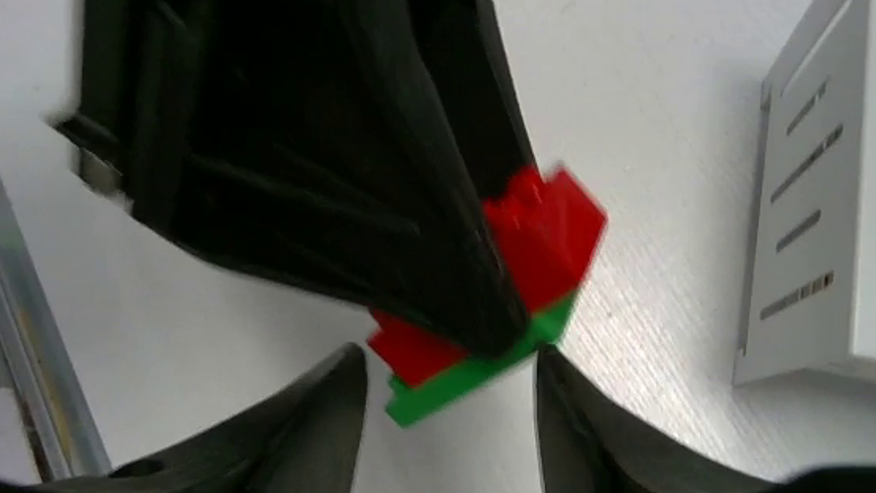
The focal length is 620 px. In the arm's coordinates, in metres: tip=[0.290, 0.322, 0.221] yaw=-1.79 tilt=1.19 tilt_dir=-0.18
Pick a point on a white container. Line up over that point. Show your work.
White container: pixel (872, 170)
Spot straight below the gripper: (455, 367)
Error right in the image: about 0.144 m
Error up in the image: about 0.080 m
Image right, in the arm's axes = (cos(yaw), sin(yaw)) = (cos(-1.79), sin(-1.79)) = (-0.217, -0.976)
Image up, in the arm's axes = (-sin(yaw), cos(yaw)) = (0.976, -0.217)
Move = error right * image right + error up * image up = 0.144 * (-0.217, -0.976) + 0.080 * (0.976, -0.217) = (0.047, -0.158) m
New position = tip + move = (0.290, 0.322) + (0.047, -0.158) = (0.337, 0.164) m
Distance to move = sqrt(0.047^2 + (-0.158)^2) = 0.165 m
Lined up already (within 0.02 m)? 0.165 >= 0.02, so no
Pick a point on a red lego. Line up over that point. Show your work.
Red lego: pixel (547, 224)
Spot straight below the gripper: (455, 367)
Error right in the image: about 0.024 m
Error up in the image: about 0.026 m
Image right, in the arm's axes = (cos(yaw), sin(yaw)) = (cos(-1.79), sin(-1.79)) = (-0.217, -0.976)
Image up, in the arm's axes = (-sin(yaw), cos(yaw)) = (0.976, -0.217)
Move = error right * image right + error up * image up = 0.024 * (-0.217, -0.976) + 0.026 * (0.976, -0.217) = (0.020, -0.029) m
New position = tip + move = (0.290, 0.322) + (0.020, -0.029) = (0.310, 0.293) m
Distance to move = sqrt(0.020^2 + (-0.029)^2) = 0.035 m
Lined up already (within 0.02 m)? 0.035 >= 0.02, so no
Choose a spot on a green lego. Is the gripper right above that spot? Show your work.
Green lego: pixel (409, 406)
Spot straight below the gripper: (455, 367)
Error right in the image: about -0.016 m
Error up in the image: about -0.009 m
Image right, in the arm's axes = (cos(yaw), sin(yaw)) = (cos(-1.79), sin(-1.79)) = (-0.217, -0.976)
Image up, in the arm's axes = (-sin(yaw), cos(yaw)) = (0.976, -0.217)
Move = error right * image right + error up * image up = -0.016 * (-0.217, -0.976) + (-0.009) * (0.976, -0.217) = (-0.005, 0.018) m
New position = tip + move = (0.290, 0.322) + (-0.005, 0.018) = (0.285, 0.340) m
Distance to move = sqrt((-0.005)^2 + 0.018^2) = 0.019 m
Lined up (within 0.02 m)? 0.019 < 0.02, so yes
